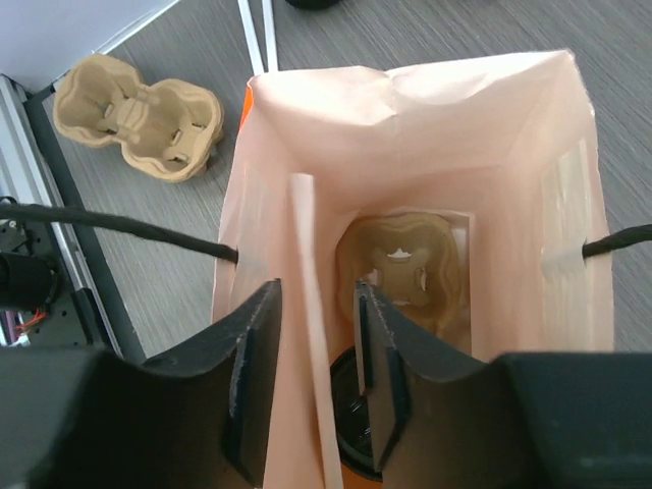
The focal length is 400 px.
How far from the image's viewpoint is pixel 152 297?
439 millimetres

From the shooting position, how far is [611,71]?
1.215 ft

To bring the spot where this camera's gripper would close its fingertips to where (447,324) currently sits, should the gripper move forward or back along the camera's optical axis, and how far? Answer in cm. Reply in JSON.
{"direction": "forward", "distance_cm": 19.6}

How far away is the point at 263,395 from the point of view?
0.351 ft

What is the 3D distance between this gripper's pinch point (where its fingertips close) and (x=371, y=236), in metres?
0.21

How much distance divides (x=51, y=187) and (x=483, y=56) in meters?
0.54

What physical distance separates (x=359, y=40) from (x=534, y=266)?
0.36m

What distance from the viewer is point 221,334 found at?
3.63 inches

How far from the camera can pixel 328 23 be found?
17.60 inches

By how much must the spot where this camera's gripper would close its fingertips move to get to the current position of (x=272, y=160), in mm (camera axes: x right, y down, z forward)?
(-19, -52, 11)

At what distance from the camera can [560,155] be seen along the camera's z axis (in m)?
0.14

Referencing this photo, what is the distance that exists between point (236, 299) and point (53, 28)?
594 mm

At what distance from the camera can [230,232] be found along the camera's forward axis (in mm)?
135

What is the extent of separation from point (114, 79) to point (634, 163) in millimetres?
545

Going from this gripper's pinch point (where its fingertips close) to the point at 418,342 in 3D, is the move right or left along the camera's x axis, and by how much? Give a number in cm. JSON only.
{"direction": "right", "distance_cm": 2.3}

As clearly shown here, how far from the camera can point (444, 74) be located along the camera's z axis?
14.1 centimetres

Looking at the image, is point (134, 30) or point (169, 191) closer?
point (169, 191)

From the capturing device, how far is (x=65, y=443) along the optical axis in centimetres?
3.3

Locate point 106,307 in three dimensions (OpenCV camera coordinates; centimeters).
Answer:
(-25.8, 7.4, 46.2)

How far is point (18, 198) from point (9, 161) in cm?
5.5

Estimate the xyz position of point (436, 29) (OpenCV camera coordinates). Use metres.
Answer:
(0.115, -0.227, 0.417)

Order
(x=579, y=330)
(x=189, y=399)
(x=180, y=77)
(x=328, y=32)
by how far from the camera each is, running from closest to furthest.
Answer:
(x=189, y=399)
(x=579, y=330)
(x=328, y=32)
(x=180, y=77)

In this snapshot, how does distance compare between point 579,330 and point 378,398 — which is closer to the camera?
point 378,398

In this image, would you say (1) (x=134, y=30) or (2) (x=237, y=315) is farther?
(1) (x=134, y=30)

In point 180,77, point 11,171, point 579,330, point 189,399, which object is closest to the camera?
point 189,399

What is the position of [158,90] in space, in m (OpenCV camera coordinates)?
(-0.182, -0.166, 0.426)

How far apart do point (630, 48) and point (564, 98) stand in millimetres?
340
